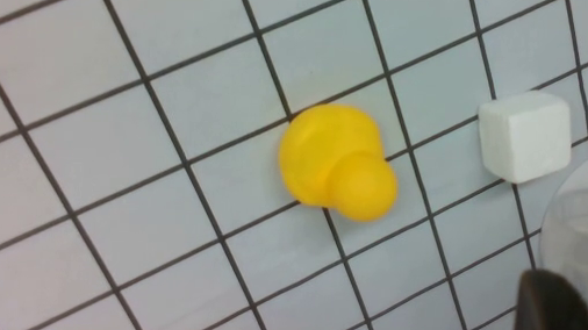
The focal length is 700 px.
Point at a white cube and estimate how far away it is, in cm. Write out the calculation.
Position in the image: (523, 128)
Endpoints: (481, 140), (569, 134)
Size in the image = √((569 − 481)² + (140 − 134)²) = 88 px
Physical size ≈ 5.1 cm
Distance from the camera = focal length × physical size ÷ size in the image = 700 × 5.1 ÷ 88 = 40.6 cm
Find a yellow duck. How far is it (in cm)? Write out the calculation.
Position in the image: (335, 167)
Endpoints: (281, 140), (395, 177)
Size in the image = √((395 − 281)² + (177 − 140)²) = 120 px
Physical size ≈ 6.4 cm
Distance from the camera = focal length × physical size ÷ size in the image = 700 × 6.4 ÷ 120 = 37.3 cm
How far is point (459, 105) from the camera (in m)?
0.418
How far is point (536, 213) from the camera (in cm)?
46.8
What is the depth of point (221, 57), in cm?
35.3
